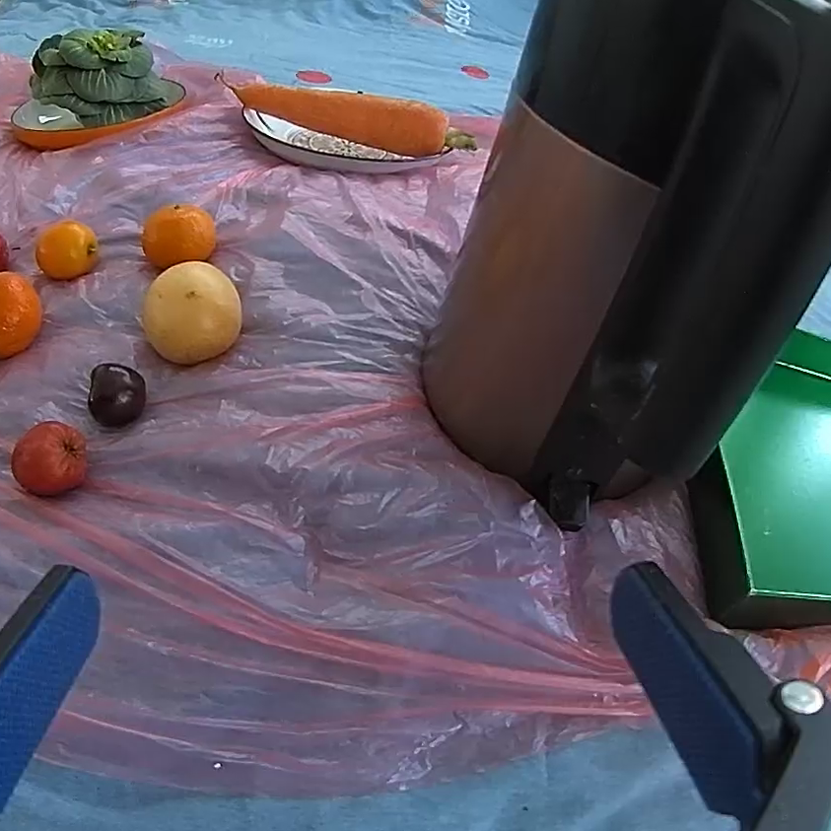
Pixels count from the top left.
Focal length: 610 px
1. If I poke the right side of the carrot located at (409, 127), as seen in the image, does it move closer to the small red fruit located at (53, 452)?
yes
2. Lowering the maximum range of a depth filter until one of the small red fruit located at (53, 452) or the carrot is dropped, which goes first?
the carrot
3. Would pulling the carrot toward the pale yellow fruit located at (189, 306) mean dragging it to the right in the image?
no
4. To tow the small red fruit located at (53, 452) farther from the pale yellow fruit located at (189, 306), which way should the robot drag it, left or right?
left
